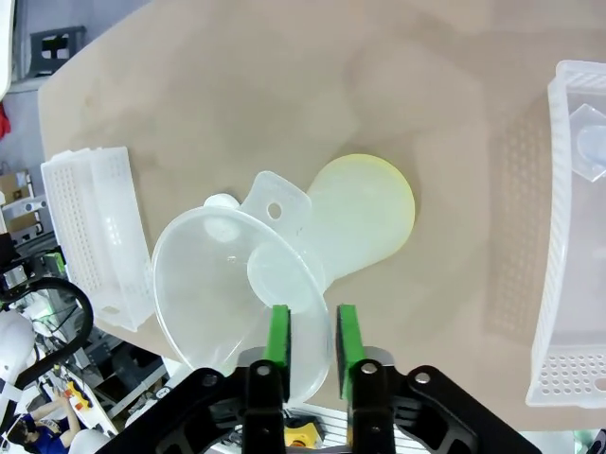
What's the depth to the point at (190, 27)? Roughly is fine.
It's roughly 0.35 meters from the lens.
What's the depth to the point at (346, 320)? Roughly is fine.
It's roughly 0.13 meters from the lens.
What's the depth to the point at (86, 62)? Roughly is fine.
It's roughly 0.45 meters from the lens.
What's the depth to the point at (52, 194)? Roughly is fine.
It's roughly 0.50 meters from the lens.
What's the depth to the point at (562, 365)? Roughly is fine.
It's roughly 0.26 meters from the lens.
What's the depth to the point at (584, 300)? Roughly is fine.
It's roughly 0.25 meters from the lens.
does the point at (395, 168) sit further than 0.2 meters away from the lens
yes
